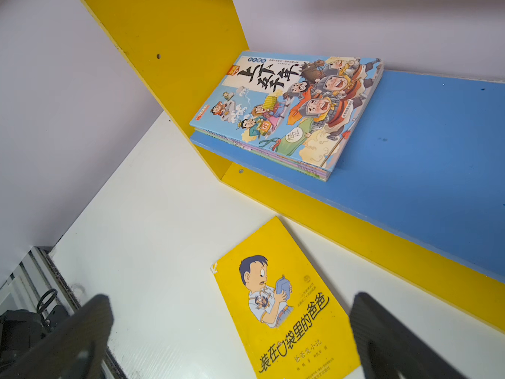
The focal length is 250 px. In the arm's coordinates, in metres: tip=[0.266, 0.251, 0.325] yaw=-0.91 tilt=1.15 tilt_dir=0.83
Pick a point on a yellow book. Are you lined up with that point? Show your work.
Yellow book: pixel (298, 338)
Spot straight below the gripper: (313, 356)
Gap right in the image ≈ -0.017 m
Gap up in the image ≈ 0.019 m
Image right, in the arm's axes = (cos(yaw), sin(yaw)) = (cos(-0.91), sin(-0.91)) = (0.614, -0.790)
Image up, in the arm's axes = (-sin(yaw), cos(yaw)) = (0.790, 0.614)
Move = gap right × image right + gap up × image up = -0.017 × (0.614, -0.790) + 0.019 × (0.790, 0.614) = (0.005, 0.025) m
New position = tip + move = (0.266, 0.251) + (0.005, 0.025) = (0.271, 0.276) m
Length of the move = √(0.005² + 0.025²) = 0.025 m
Lined up (within 0.02 m)? 0.025 ≥ 0.02, so no
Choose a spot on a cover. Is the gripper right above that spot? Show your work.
Cover: pixel (285, 106)
Spot straight below the gripper: (313, 356)
Gap right in the image ≈ 0.031 m (measured in the arm's xy plane; from this camera angle, the point appears left of the landing spot)
Gap up in the image ≈ 0.260 m
Image right, in the arm's axes = (cos(yaw), sin(yaw)) = (cos(-0.91), sin(-0.91)) = (0.614, -0.790)
Image up, in the arm's axes = (-sin(yaw), cos(yaw)) = (0.790, 0.614)
Move = gap right × image right + gap up × image up = 0.031 × (0.614, -0.790) + 0.260 × (0.790, 0.614) = (0.224, 0.135) m
New position = tip + move = (0.266, 0.251) + (0.224, 0.135) = (0.490, 0.386) m
Length of the move = √(0.224² + 0.135²) = 0.262 m
Lined up (within 0.02 m)? 0.262 ≥ 0.02, so no
